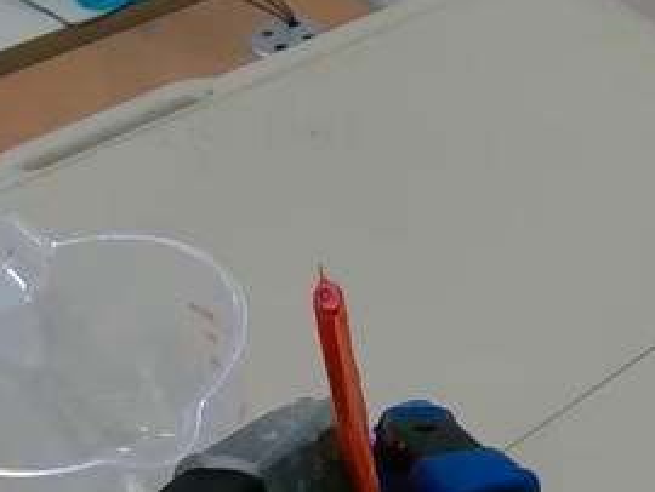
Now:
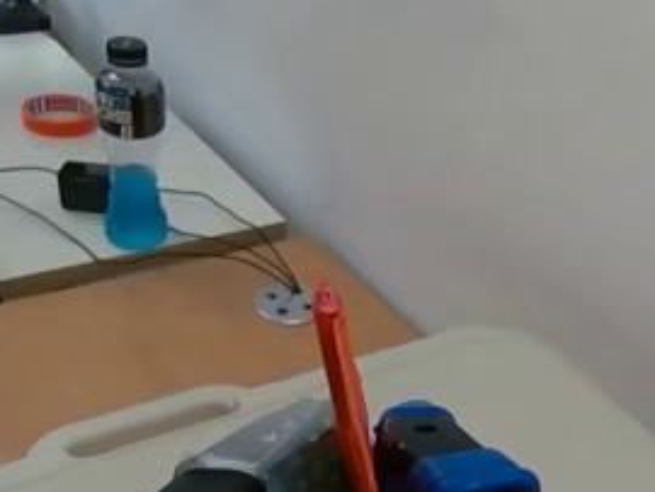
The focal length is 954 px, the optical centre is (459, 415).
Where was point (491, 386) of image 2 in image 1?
[510, 31]
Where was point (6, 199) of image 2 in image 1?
out of view
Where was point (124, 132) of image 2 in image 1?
out of view
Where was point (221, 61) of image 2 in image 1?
out of view
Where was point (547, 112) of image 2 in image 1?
out of view
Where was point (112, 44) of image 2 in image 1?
out of view
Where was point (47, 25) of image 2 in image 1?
out of view
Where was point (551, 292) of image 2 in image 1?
out of view
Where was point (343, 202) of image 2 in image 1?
out of view
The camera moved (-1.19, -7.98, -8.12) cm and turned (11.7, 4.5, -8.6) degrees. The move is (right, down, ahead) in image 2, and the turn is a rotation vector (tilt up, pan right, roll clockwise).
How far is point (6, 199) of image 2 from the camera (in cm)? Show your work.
Match in image 1: out of view, so can't triangulate
Depth: about 108.1 cm
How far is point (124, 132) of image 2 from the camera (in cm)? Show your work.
Match in image 1: out of view, so can't triangulate
Depth: about 97.2 cm
